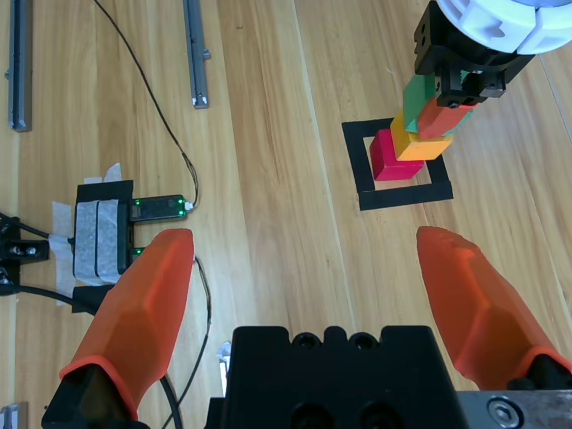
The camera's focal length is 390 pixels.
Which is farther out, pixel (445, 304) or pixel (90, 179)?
pixel (90, 179)
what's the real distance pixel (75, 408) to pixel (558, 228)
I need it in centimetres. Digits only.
47.1
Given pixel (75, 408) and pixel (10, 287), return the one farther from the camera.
pixel (10, 287)
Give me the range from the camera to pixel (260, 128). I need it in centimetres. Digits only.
42.7
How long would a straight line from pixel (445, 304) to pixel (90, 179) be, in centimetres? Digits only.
38.6
